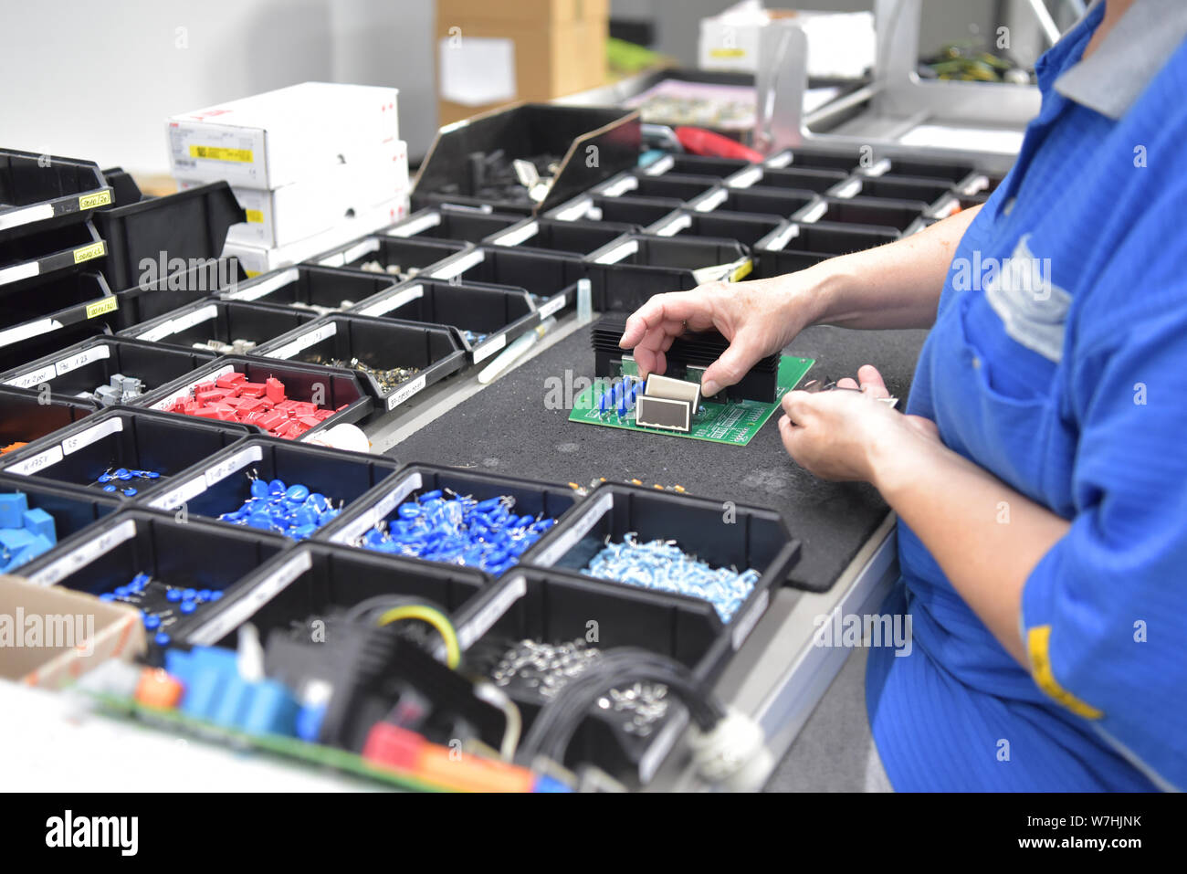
<question>Measure the straight-line distance from the green circuit board on table located at (x=709, y=415) to pixel (x=1158, y=219). Roughly is fine. Spell it out.</question>
<answer>three hundred fifty-eight millimetres</answer>
<question>How much further from the lens than the orange component located at (x=470, y=772) is the black plastic storage bin located at (x=328, y=590)? Roughly is fine. Spell it out.</question>
<answer>one hundred sixty millimetres</answer>
<question>Which is nearer to the camera, would you say: pixel (x=1158, y=219) or pixel (x=317, y=462)?</question>
<answer>pixel (x=1158, y=219)</answer>
<question>Between the black plastic storage bin located at (x=328, y=590) and the orange component located at (x=470, y=772), how far is it? Roughly is fine. Spell it out.</question>
<answer>one hundred eighty-four millimetres</answer>
<question>how about the green circuit board on table located at (x=709, y=415), is it farther than 2000 millimetres from the camera
Write 1 for yes and 0 for no.</question>
<answer>0</answer>
<question>Give me the direct distance from pixel (x=176, y=279) to pixel (x=86, y=503). Roughly is fine. Spell it out.</question>
<answer>two hundred ninety-seven millimetres</answer>
<question>Depth to pixel (x=176, y=279), please. Roughly is fine. Spell it out.</question>
<answer>one thousand one hundred eleven millimetres</answer>
<question>Tell me if pixel (x=86, y=503) is nearer to the camera than 2000 millimetres. Write 1 for yes and 0 for no.</question>
<answer>1</answer>
